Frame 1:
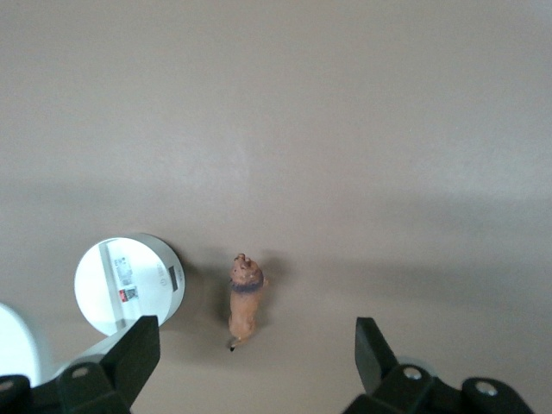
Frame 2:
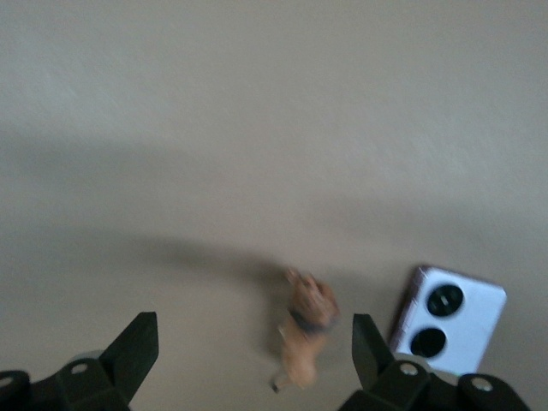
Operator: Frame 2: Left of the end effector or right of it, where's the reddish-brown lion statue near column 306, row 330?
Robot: The lateral correction needed for the reddish-brown lion statue near column 306, row 330 is to the right.
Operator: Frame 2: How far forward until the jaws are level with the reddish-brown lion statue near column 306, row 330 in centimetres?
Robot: Along where the gripper points, the separation between its tips and the reddish-brown lion statue near column 306, row 330 is 6.7 centimetres.
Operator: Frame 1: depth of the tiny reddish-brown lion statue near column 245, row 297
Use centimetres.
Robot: The camera's distance to the tiny reddish-brown lion statue near column 245, row 297 comes out to 33.1 centimetres.
